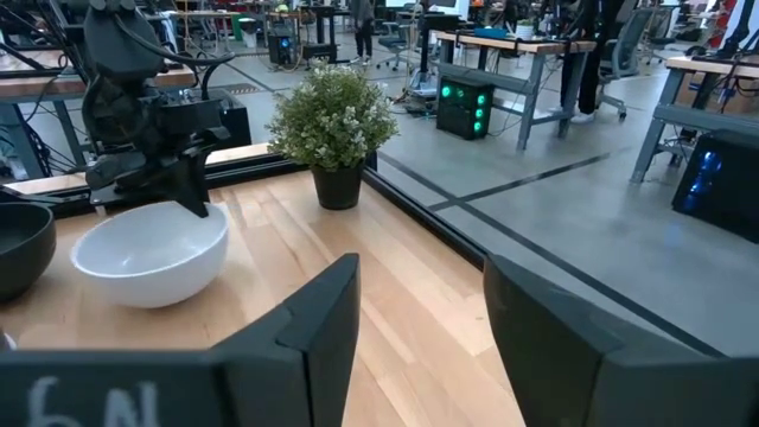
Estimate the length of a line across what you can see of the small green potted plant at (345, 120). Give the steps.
Real size ≈ 16.4 cm
Edge pixels: (301, 163), (381, 88)
Size in pixels = sqrt((381 - 301)^2 + (163 - 88)^2) = 110 px
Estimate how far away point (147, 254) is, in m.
0.454
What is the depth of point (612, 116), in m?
4.211
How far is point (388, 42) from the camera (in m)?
5.490
